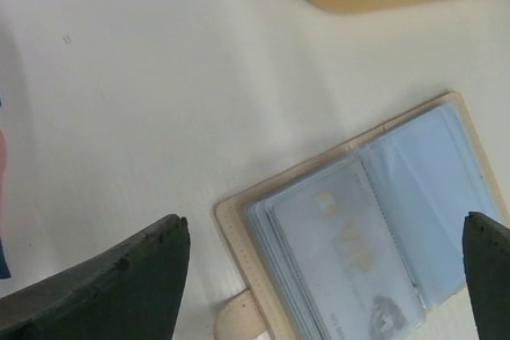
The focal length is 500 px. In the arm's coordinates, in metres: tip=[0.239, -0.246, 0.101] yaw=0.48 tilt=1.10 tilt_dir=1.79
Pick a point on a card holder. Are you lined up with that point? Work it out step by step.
Card holder: pixel (415, 185)
Spot straight below the gripper: (237, 232)
Error right in the image: about 0.095 m
Error up in the image: about 0.025 m
Image right, in the arm's axes = (cos(yaw), sin(yaw)) = (cos(0.48), sin(0.48)) = (0.887, 0.462)
Image up, in the arm's axes = (-sin(yaw), cos(yaw)) = (-0.462, 0.887)
Move = error right * image right + error up * image up = 0.095 * (0.887, 0.462) + 0.025 * (-0.462, 0.887) = (0.073, 0.066) m
New position = tip + move = (0.239, -0.246) + (0.073, 0.066) = (0.312, -0.180) m
Length of the move = sqrt(0.073^2 + 0.066^2) = 0.098 m
Lined up (within 0.02 m)? 0.098 >= 0.02, so no
